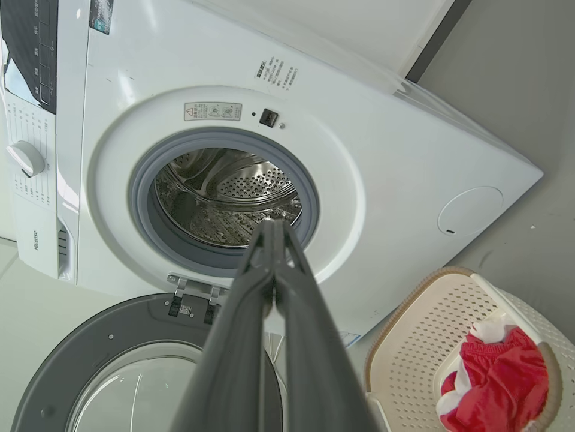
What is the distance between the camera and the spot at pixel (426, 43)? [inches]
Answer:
35.2 in
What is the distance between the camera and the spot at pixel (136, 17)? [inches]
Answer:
13.0 in
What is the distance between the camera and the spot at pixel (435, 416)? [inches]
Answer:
21.7 in
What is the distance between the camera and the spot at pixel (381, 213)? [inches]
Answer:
21.2 in
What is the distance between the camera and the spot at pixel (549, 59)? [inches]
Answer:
23.1 in
